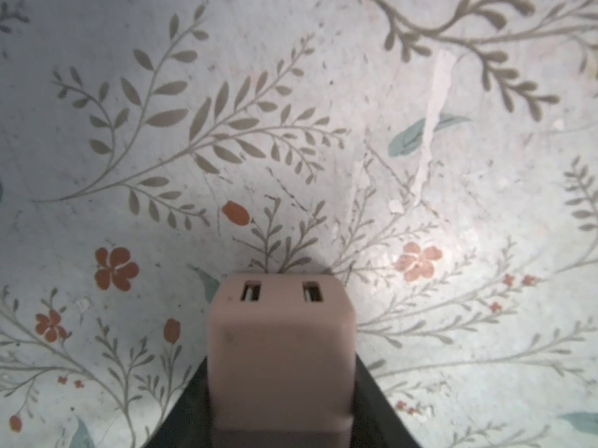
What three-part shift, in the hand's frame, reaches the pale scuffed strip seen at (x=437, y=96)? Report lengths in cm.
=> 4.7 centimetres right, 8.2 centimetres up, 2.2 centimetres forward
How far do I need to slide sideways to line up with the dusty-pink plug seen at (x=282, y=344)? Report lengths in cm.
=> 0.1 centimetres right
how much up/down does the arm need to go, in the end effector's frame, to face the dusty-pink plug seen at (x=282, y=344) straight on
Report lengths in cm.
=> 2.8 centimetres up
